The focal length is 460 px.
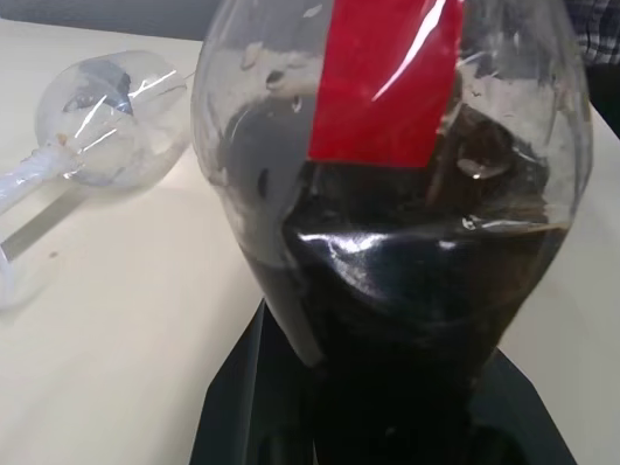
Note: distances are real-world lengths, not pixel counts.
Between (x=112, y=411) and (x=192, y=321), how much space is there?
47 millimetres

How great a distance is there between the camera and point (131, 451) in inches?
5.66

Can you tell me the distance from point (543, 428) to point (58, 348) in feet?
0.564

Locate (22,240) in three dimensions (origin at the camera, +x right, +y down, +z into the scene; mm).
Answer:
(-143, 4, 227)

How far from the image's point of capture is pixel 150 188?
0.271 meters

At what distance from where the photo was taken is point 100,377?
0.165 meters

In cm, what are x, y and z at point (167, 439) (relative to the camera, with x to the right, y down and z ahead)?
(-4.7, 6.8, 14.8)

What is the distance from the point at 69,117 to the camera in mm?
228

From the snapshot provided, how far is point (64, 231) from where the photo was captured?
0.769 ft

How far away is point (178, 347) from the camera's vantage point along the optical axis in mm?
179

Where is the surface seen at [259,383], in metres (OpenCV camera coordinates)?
(-0.007, 0.021, 0.063)

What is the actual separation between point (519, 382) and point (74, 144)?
8.84 inches

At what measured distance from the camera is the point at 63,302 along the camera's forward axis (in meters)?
0.194

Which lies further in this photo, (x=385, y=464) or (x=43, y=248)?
(x=43, y=248)

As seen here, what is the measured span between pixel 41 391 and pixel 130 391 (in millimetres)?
31

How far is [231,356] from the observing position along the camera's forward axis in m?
0.069

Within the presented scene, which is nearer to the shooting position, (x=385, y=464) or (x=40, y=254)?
(x=385, y=464)

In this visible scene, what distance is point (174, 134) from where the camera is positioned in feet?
0.911

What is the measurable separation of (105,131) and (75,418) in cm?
14.3

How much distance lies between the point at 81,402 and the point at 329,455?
12.6cm
